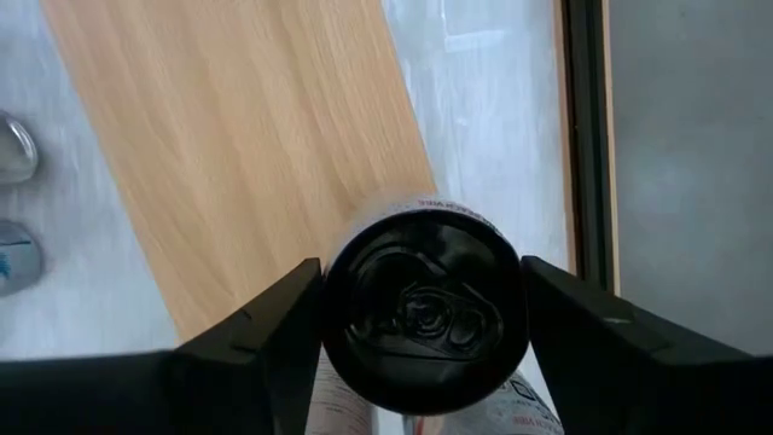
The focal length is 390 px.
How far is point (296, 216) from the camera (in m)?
0.257
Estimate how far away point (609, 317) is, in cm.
7.1
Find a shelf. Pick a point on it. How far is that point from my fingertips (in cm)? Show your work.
Where the fingertips would meet: pixel (420, 284), depth ≈ 10.9 cm
Shelf: pixel (242, 144), depth ≈ 24.9 cm
Forward = object depth - fingertip depth = 24.9 - 10.9 = 14.0 cm
Right of the fingertips ≈ -10.0 cm
Down from the fingertips ≈ -6.5 cm
Total distance = sqrt(forward^2 + right^2 + down^2) = sqrt(14.0^2 + (-10.0)^2 + (-6.5)^2) = 18.4 cm
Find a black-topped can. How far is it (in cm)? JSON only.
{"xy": [423, 317], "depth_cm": 9.8}
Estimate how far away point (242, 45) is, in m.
0.242
